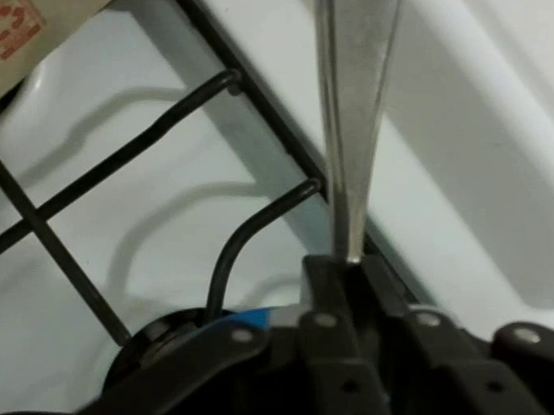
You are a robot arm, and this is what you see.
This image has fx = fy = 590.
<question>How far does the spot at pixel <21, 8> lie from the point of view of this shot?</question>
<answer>0.204 metres.</answer>
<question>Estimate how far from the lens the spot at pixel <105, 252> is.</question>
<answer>0.294 metres.</answer>
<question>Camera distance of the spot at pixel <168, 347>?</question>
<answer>0.298 metres.</answer>
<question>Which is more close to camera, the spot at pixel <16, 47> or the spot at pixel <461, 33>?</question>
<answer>The spot at pixel <16, 47>.</answer>
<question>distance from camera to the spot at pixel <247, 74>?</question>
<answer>0.283 metres.</answer>
